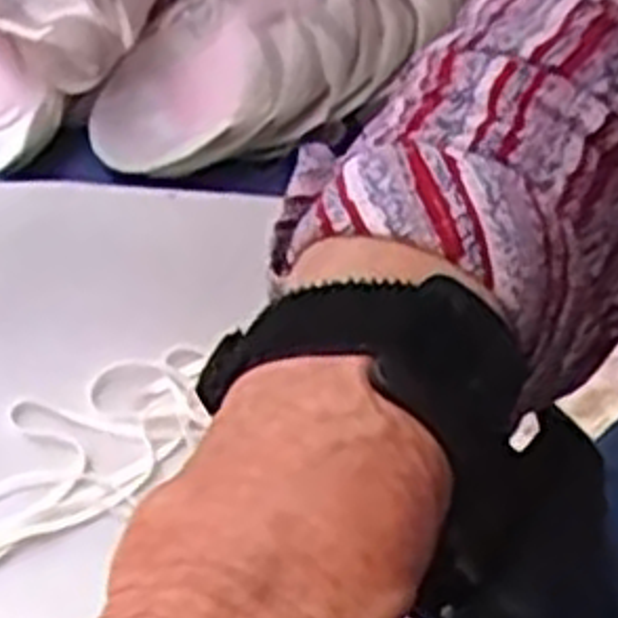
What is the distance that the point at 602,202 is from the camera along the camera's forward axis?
0.306 metres

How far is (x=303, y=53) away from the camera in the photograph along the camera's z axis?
3.636ft

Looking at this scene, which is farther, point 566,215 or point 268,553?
point 566,215

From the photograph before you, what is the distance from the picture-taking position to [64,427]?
0.877 m

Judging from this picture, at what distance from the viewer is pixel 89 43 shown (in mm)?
1081

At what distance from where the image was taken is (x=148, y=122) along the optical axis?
3.735 ft

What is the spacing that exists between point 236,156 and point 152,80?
0.107 metres

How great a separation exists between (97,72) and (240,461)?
0.921 meters

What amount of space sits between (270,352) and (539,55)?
0.098m

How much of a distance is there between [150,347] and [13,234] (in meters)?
0.129

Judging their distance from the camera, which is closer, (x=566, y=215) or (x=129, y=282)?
(x=566, y=215)

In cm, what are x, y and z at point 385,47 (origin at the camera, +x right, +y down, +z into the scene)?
(6.5, -22.5, 115.3)

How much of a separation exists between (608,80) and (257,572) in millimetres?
148

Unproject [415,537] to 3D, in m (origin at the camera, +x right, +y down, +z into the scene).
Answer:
(0.019, 0.041, 0.240)

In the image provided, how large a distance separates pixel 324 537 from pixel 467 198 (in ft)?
0.288

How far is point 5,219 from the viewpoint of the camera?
0.960 metres

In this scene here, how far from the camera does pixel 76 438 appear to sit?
2.873ft

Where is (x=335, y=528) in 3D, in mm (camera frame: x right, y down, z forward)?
(5, 39, 234)

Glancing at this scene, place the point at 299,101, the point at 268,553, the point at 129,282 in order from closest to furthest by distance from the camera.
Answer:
the point at 268,553, the point at 129,282, the point at 299,101

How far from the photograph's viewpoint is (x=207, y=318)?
0.975m

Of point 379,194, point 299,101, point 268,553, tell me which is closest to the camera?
point 268,553

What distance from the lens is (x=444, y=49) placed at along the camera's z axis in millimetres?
323
